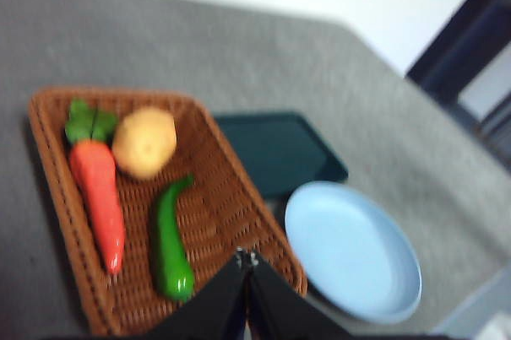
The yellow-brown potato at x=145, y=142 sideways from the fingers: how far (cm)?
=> 10.2cm to the left
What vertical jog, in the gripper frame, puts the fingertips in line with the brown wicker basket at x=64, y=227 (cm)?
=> 6.4cm down
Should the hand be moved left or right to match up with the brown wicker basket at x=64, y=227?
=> left
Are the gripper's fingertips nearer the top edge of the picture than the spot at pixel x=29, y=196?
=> no
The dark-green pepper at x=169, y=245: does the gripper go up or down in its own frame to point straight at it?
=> down
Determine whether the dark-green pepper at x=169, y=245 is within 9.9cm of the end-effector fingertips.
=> no
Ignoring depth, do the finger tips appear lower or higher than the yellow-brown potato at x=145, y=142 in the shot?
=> lower
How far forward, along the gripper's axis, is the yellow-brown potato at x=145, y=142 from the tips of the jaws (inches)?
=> 10.5in
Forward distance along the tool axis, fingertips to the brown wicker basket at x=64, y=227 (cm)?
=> 16.3cm
